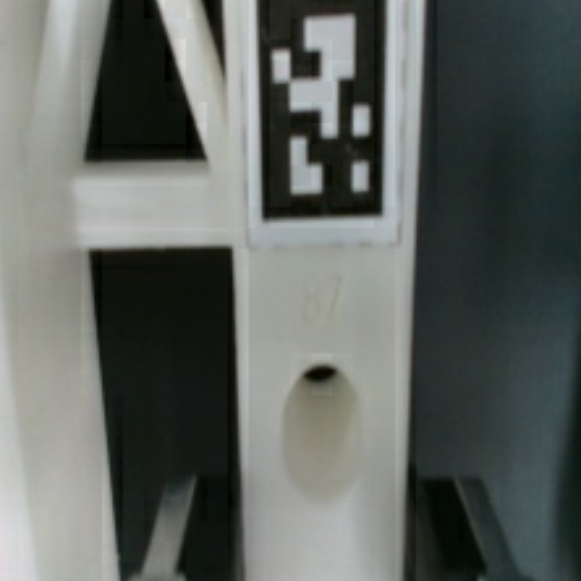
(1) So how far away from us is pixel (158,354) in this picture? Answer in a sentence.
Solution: The z-distance from the camera to pixel (158,354) is 10.4 cm.
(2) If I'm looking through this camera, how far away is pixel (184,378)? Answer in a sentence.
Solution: Pixel (184,378) has a depth from the camera of 10.5 cm.
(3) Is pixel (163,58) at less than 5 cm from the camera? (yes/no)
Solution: No.
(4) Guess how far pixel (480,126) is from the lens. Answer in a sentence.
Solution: Pixel (480,126) lies at roughly 9.4 cm from the camera.
